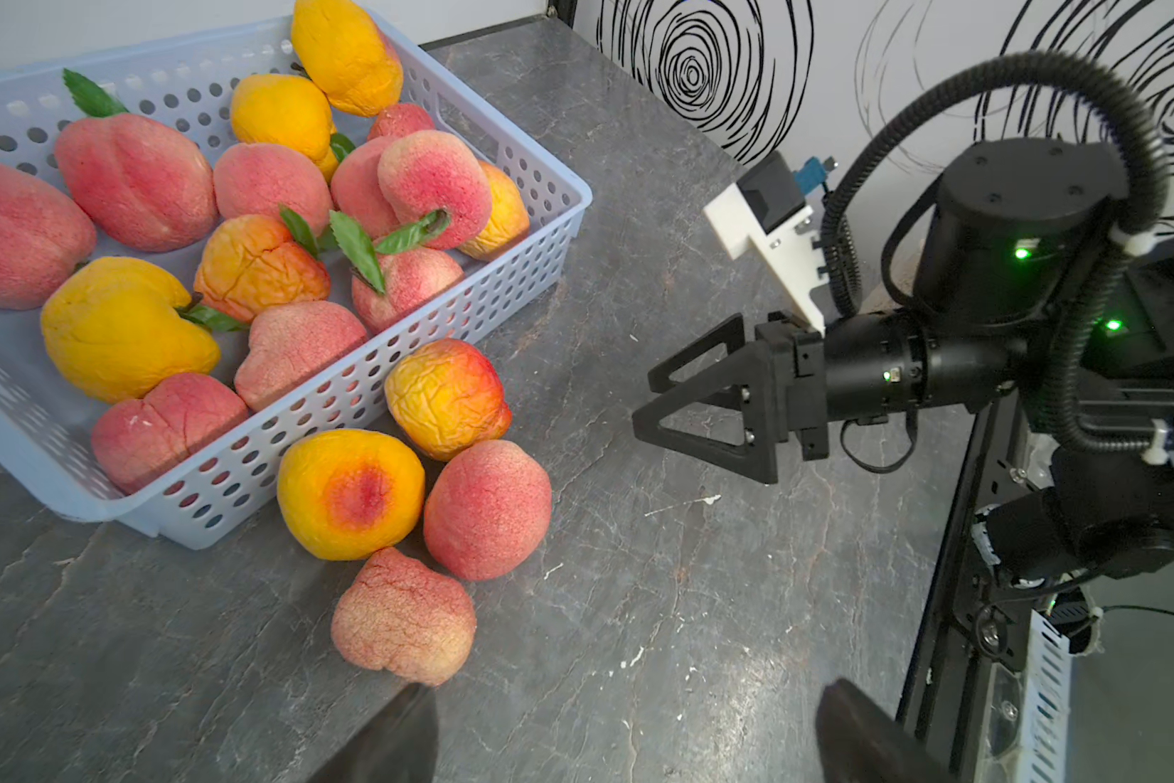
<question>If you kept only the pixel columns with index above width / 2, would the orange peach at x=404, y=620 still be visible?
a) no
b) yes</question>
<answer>a) no</answer>
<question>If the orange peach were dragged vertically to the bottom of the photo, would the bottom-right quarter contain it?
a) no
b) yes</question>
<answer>a) no</answer>
